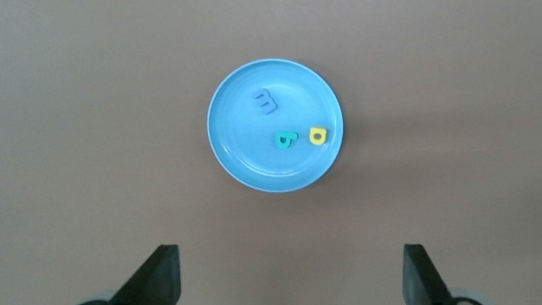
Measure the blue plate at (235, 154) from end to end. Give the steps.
True span ≈ 19.8 cm
Edge pixels: (207, 126), (343, 126)
Span in pixels = 343 − 207 = 136 px
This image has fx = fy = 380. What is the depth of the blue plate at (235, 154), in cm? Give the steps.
Distance from the camera = focal length × true span / span in pixels = 380 × 19.8 / 136 = 55.3 cm
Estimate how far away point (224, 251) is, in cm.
61.2
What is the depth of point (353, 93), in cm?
56.1
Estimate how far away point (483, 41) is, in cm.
54.1
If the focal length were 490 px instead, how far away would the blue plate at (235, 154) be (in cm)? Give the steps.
Distance from the camera = focal length × true span / span in pixels = 490 × 19.8 / 136 = 71.3 cm
